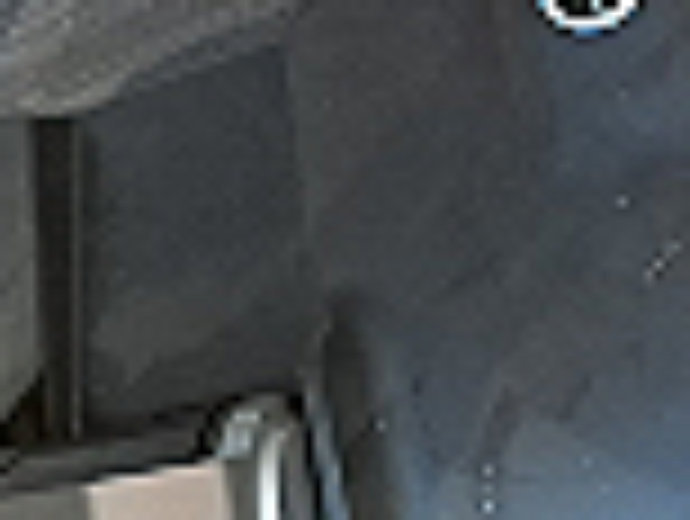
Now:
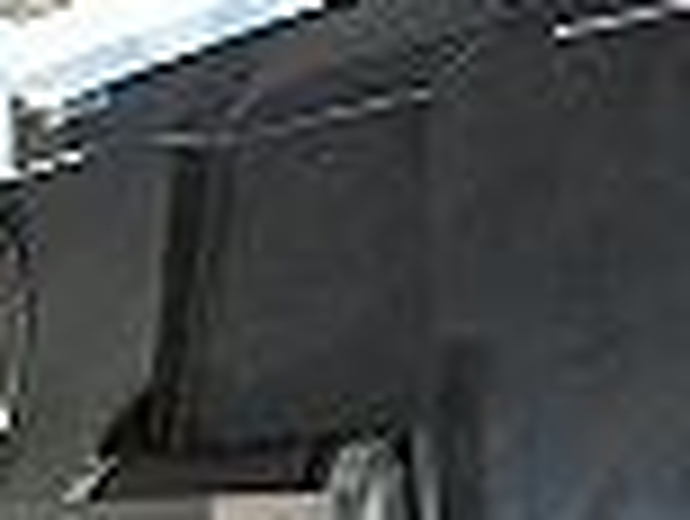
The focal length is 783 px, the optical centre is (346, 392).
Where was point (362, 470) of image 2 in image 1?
[255, 429]
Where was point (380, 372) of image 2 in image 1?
[269, 328]
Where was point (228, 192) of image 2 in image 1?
[93, 163]
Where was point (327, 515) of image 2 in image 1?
[218, 482]
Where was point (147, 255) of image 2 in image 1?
[15, 239]
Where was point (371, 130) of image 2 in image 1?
[233, 79]
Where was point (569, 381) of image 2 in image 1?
[450, 313]
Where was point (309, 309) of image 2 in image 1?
[190, 274]
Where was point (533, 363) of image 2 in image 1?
[413, 300]
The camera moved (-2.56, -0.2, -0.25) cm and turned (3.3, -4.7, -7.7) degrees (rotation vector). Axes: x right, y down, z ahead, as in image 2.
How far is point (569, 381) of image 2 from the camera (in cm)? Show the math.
Match in image 1: (450, 313)
Lens distortion: small
With the camera's turn undone = (450, 313) rotated by (-3.3, 4.7, 7.7) degrees = (522, 377)
Shift in x = 522 − 569 = -47 px
Pixels from centre = 522 − 346 = 176 px
Depth = (focal length × move right − pixels from centre × move ahead) / shift = (783 × (-2.56) − 176 × (-0.25)) / (-47) = (-2004.48 − (-44)) / (-47) = -1960.48 / (-47) = 41.7 cm
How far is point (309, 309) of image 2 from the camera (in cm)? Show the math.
Match in image 1: (190, 274)
Lens distortion: small
With the camera's turn undone = (190, 274) rotated by (-3.3, 4.7, 7.7) degrees = (270, 306)
Shift in x = 270 − 309 = -39 px
Pixels from centre = 270 − 346 = -76 px
Depth = (focal length × move right − pixels from centre × move ahead) / shift = (783 × (-2.56) − (-76) × (-0.25)) / (-39) = (-2004.48 − 19) / (-39) = -2023.48 / (-39) = 51.9 cm
